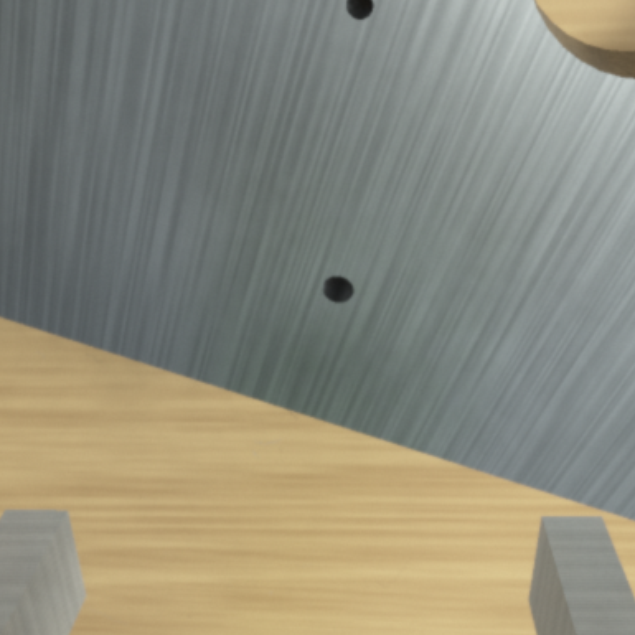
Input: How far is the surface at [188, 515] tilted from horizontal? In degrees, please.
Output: 0 deg
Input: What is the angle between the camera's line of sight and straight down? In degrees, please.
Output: 35 deg
